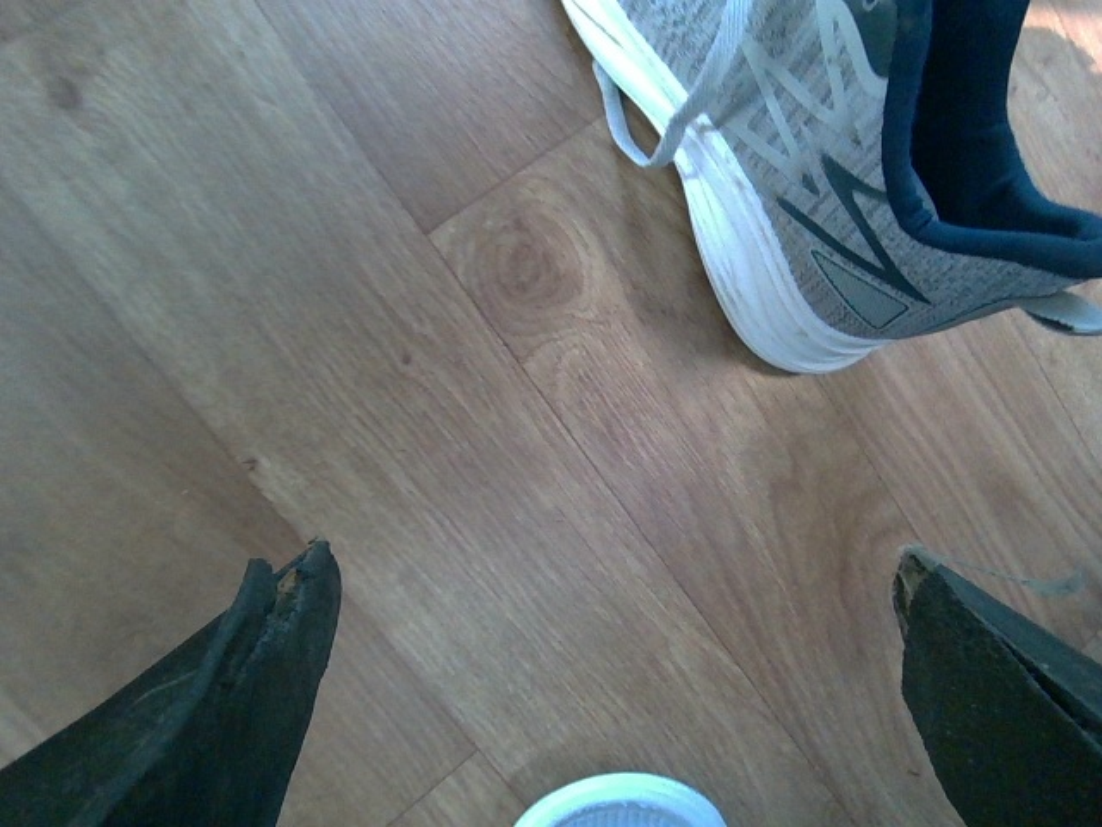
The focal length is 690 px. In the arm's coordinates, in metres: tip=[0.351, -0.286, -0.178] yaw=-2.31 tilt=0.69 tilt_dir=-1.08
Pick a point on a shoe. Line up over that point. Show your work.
Shoe: at (622, 800)
Spot straight below the gripper: (449, 528)
Offset right in the image ≈ 0.069 m
Offset up in the image ≈ -0.102 m
Image right, in the arm's axes = (cos(yaw), sin(yaw)) = (cos(-2.31), sin(-2.31)) = (-0.674, -0.739)
Image up, in the arm's axes = (-sin(yaw), cos(yaw)) = (0.739, -0.674)
Move = offset right × image right + offset up × image up = 0.069 × (-0.674, -0.739) + (-0.102) × (0.739, -0.674) = (-0.122, 0.018) m
Goal = tip + move = (0.351, -0.286) + (-0.122, 0.018) = (0.229, -0.268) m
Length of the move = √((-0.122)² + 0.018²) = 0.123 m
Lined up before the move (within 0.02 m)? 0.123 ≥ 0.02, so no
